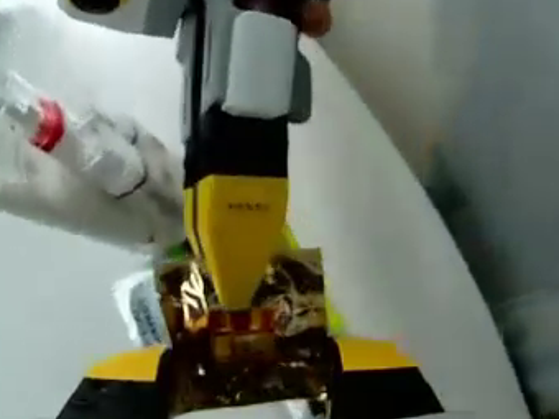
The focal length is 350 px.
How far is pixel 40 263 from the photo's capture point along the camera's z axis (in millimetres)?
315

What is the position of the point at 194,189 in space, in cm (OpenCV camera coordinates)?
(-3.3, -0.7, 13.2)

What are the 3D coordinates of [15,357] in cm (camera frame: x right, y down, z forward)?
(-29.7, 18.2, 29.2)

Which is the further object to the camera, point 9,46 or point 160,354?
point 9,46

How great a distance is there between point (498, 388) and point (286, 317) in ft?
0.599

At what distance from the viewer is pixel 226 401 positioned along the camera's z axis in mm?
126

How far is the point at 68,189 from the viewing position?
0.168 metres

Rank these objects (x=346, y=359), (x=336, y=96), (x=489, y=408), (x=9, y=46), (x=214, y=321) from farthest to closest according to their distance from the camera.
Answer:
1. (x=9, y=46)
2. (x=336, y=96)
3. (x=489, y=408)
4. (x=214, y=321)
5. (x=346, y=359)

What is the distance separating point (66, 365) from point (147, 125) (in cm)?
25.7

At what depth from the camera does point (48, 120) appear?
0.177 metres

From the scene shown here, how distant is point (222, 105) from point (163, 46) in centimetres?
31.1

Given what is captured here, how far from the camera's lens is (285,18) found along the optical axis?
10.5 cm

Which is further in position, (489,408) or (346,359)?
(489,408)

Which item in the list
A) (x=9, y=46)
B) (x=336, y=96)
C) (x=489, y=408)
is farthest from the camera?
(x=9, y=46)

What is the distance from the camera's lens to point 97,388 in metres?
0.071

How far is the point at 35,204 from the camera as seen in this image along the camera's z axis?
144 mm

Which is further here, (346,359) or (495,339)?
(495,339)

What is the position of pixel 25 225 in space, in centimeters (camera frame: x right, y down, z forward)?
(-30.1, 2.6, 33.7)

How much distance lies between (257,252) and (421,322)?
15.7 centimetres

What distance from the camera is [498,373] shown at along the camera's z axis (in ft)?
0.611

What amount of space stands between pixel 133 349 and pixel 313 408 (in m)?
0.153

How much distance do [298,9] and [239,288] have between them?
10.1 centimetres

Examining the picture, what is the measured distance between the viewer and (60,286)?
29.8 cm
